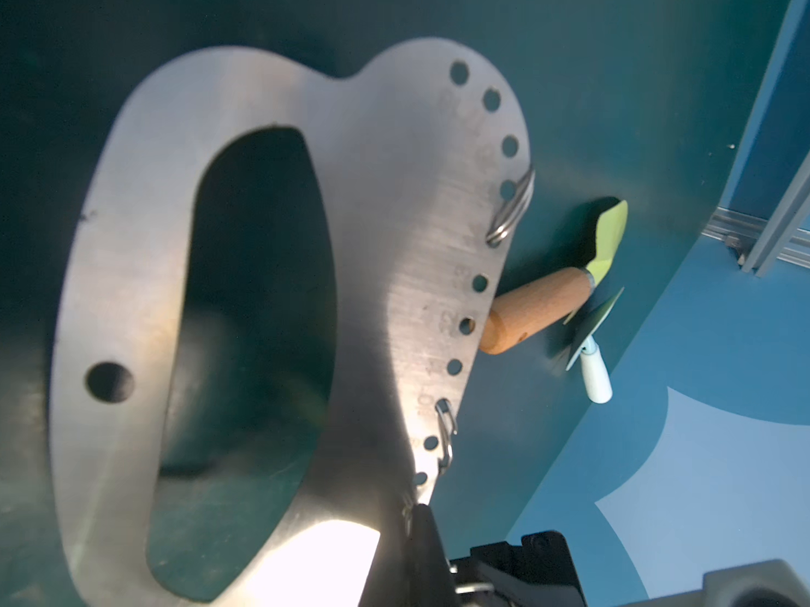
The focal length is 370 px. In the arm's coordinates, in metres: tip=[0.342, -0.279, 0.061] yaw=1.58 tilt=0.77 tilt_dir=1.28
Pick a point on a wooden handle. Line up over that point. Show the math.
Wooden handle: at (538, 303)
Spot straight below the gripper: (302, 410)
Error right in the picture ≈ 0.114 m
Error up in the picture ≈ -0.006 m, after correcting for the viewing angle (in raw pixels, the point is above the landing spot)
Picture right, in the arm's axes = (cos(yaw), sin(yaw)) = (cos(1.58), sin(1.58)) = (-0.009, 1.000)
Picture up, in the arm's axes = (-sin(yaw), cos(yaw)) = (-1.000, -0.009)
Move = error right × picture right + error up × picture up = 0.114 × (-0.009, 1.000) + (-0.006) × (-1.000, -0.009) = (0.005, 0.114) m
New position = tip + move = (0.342, -0.279) + (0.005, 0.114) = (0.347, -0.165) m
Distance to move = √(0.005² + 0.114²) = 0.114 m
Lined up already (within 0.02 m)? 0.114 ≥ 0.02, so no
